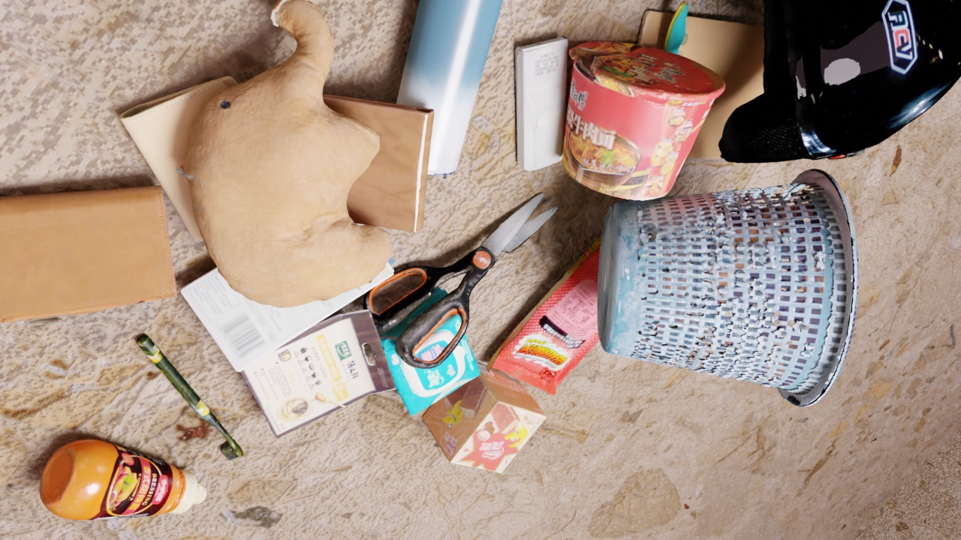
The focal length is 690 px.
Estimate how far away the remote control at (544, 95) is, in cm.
64.7
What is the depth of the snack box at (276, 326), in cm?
58.7
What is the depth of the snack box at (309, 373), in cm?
65.9
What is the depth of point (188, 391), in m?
0.635
